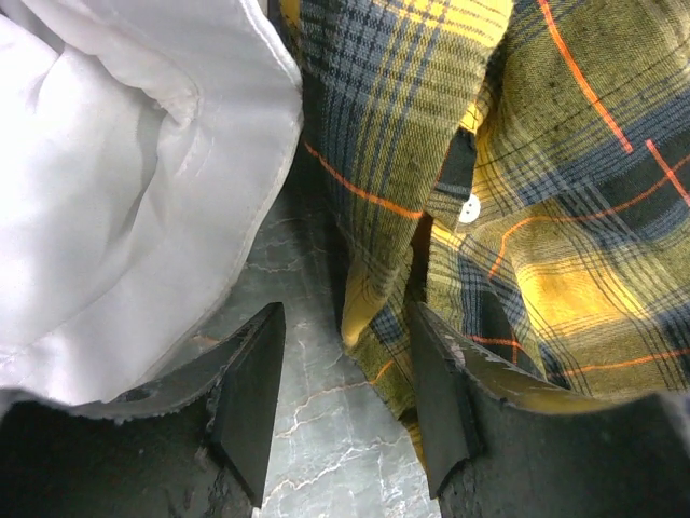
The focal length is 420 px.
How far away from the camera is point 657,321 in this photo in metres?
0.201

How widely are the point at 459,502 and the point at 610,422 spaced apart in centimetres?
5.2

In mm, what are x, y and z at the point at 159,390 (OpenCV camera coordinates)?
(-36, 24, 77)

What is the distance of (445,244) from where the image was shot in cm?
18.1

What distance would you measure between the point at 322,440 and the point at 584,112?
16.1 cm

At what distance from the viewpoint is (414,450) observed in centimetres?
21.3

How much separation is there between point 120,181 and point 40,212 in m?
0.024

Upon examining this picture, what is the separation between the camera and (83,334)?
0.129 meters

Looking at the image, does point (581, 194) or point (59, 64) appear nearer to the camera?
point (59, 64)

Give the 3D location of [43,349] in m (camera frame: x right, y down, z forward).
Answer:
(-0.091, 0.027, 0.124)

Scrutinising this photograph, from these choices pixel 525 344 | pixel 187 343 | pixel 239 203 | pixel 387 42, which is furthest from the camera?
pixel 525 344

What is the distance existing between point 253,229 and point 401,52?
0.060m

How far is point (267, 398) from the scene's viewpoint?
11.4 cm

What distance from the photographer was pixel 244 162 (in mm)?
113

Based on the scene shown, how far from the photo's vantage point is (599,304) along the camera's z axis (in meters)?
0.205

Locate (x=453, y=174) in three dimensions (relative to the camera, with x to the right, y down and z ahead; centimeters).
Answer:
(3.4, -2.8, 14.1)

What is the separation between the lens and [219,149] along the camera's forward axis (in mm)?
116

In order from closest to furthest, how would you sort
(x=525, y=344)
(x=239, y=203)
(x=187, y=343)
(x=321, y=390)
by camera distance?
(x=239, y=203)
(x=187, y=343)
(x=321, y=390)
(x=525, y=344)

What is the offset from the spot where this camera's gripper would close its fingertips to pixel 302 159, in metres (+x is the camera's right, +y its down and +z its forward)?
(-0.018, -0.060, 0.023)

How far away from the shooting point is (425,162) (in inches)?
3.37

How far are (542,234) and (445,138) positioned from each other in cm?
13.4

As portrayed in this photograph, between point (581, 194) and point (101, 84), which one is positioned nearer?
point (101, 84)

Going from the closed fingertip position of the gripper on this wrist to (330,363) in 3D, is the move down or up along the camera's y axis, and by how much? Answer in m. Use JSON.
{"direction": "down", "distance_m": 0.026}

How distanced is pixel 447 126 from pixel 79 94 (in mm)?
114

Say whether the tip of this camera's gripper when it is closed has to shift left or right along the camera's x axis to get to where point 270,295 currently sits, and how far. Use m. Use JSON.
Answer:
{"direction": "left", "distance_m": 0.030}

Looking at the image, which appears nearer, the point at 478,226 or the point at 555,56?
the point at 555,56

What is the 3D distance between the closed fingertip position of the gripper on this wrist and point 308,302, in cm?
3.1
